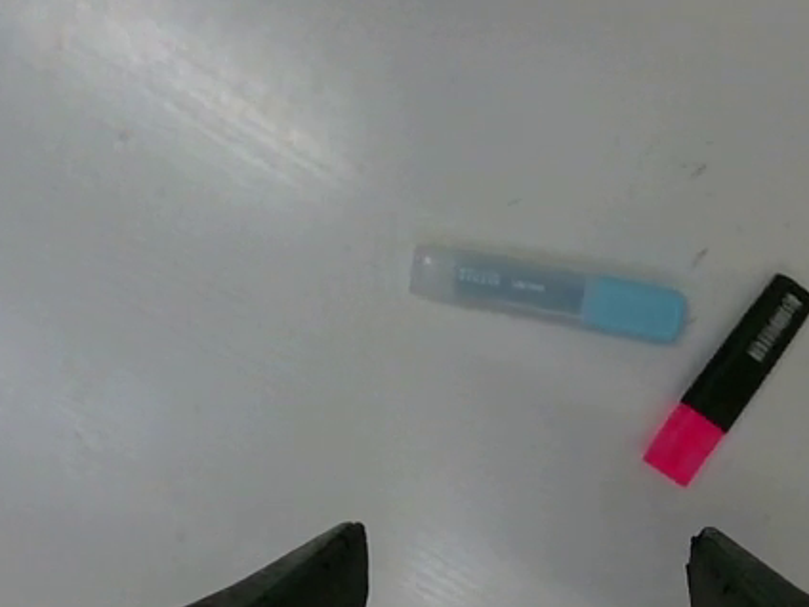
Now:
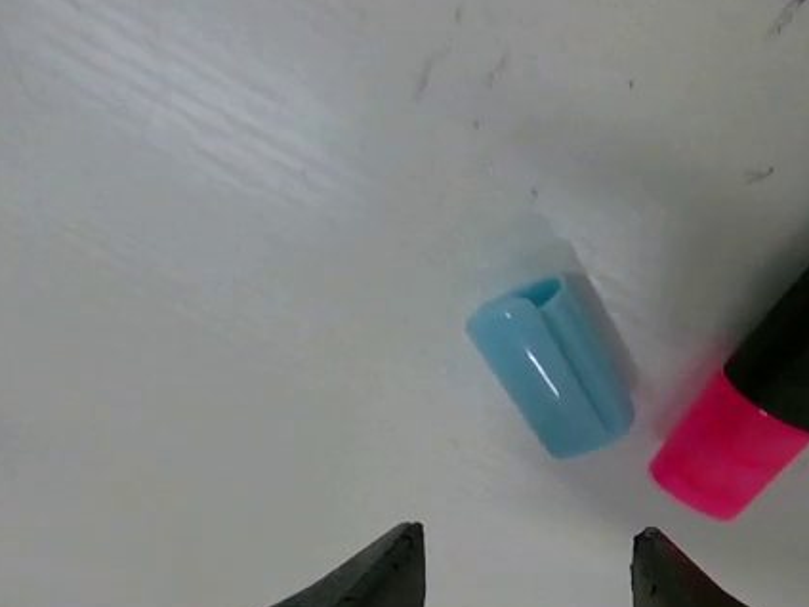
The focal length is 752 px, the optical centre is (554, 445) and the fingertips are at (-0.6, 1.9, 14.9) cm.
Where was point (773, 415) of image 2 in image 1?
[706, 418]
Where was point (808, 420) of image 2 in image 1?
[721, 423]
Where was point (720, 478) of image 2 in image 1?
[682, 456]
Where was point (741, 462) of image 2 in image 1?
[692, 446]
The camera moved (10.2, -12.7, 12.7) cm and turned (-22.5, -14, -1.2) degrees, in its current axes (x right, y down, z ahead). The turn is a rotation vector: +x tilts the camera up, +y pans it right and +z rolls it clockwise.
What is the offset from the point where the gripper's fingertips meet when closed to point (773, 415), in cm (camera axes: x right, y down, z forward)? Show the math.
In image 1: (706, 418)
Lens distortion: small
Without the rotation = (706, 418) rotated by (22.5, 14, 1.2) degrees = (946, 88)
Disparity in y = 88 - 415 = -327 px
Pixels from centre = 88 - 445 = -357 px
Depth = (focal length × move down - pixels from centre × move ahead) / disparity = (752 × (-12.7) - (-357) × 12.7) / (-327) = (-9550.4 - (-4533.9)) / (-327) = -5016.5 / (-327) = 15.3 cm
Right of the camera = (x - centre x) × depth / focal length = (773 - 554) × 15.3 / 752 = 4.5 cm
Down from the camera = (y - centre y) × depth / focal length = (415 - 445) × 15.3 / 752 = -0.6 cm
Offset = (right, down, depth) - fingertips = (4.5, -0.6, 15.3) - (-0.6, 1.9, 14.9) = (5.1, -2.5, 0.4) cm
Is that point where the fingertips would close? no
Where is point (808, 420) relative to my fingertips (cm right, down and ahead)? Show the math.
In image 1: (721, 423)
Lens distortion: small
Without the rotation = (721, 423) rotated by (22.5, 14, 1.2) degrees = (965, 94)
Disparity in y = 94 - 420 = -326 px
Pixels from centre = 94 - 445 = -351 px
Depth = (focal length × move down - pixels from centre × move ahead) / disparity = (752 × (-12.7) - (-351) × 12.7) / (-326) = (-9550.4 - (-4457.7)) / (-326) = -5092.7 / (-326) = 15.6 cm
Right of the camera = (x - centre x) × depth / focal length = (808 - 554) × 15.6 / 752 = 5.3 cm
Down from the camera = (y - centre y) × depth / focal length = (420 - 445) × 15.6 / 752 = -0.5 cm
Offset = (right, down, depth) - fingertips = (5.3, -0.5, 15.6) - (-0.6, 1.9, 14.9) = (5.9, -2.4, 0.7) cm
Is that point where the fingertips would close? no
